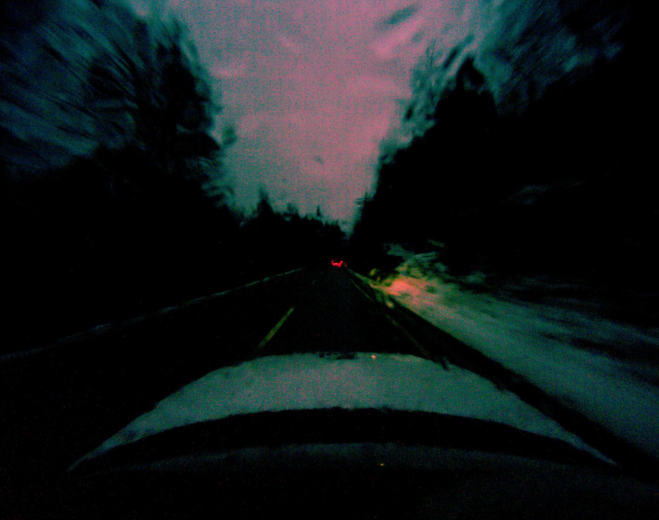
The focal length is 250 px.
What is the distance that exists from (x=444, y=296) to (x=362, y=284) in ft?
26.3

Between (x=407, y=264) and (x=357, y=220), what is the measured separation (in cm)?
4389

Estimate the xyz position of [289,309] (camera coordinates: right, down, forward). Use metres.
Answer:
(-1.42, 1.60, 7.92)

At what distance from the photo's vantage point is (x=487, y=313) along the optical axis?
5945 millimetres

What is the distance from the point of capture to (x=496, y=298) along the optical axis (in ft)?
21.3

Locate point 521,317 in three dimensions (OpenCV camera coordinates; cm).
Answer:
(391, 122, 515)

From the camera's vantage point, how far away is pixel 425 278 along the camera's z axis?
39.5 feet

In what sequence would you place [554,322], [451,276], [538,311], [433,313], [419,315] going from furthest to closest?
[451,276] → [433,313] → [419,315] → [538,311] → [554,322]

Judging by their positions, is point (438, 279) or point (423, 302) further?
point (438, 279)

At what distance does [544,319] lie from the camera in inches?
187

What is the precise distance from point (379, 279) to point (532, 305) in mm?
9291

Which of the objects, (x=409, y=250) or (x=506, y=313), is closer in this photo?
(x=506, y=313)

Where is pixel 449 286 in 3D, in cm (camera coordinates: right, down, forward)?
(435, 105, 932)

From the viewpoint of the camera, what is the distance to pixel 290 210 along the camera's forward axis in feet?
203

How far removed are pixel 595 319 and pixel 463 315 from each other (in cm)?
272

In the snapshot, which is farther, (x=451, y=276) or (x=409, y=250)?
(x=409, y=250)

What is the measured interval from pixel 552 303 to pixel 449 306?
2.74 m

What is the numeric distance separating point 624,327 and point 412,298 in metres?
5.46

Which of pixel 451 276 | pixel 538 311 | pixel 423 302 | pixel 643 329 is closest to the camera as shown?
pixel 643 329

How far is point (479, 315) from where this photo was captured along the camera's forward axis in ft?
20.1

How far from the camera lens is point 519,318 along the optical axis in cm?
512

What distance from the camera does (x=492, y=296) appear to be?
6.72 meters

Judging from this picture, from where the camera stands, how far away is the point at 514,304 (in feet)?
18.8
